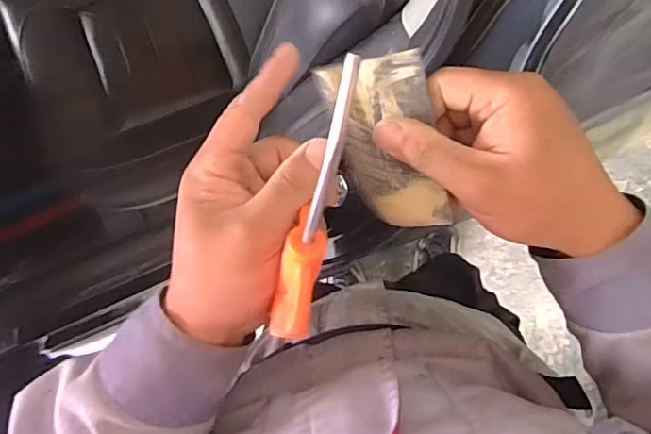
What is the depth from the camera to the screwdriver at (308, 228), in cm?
23.8
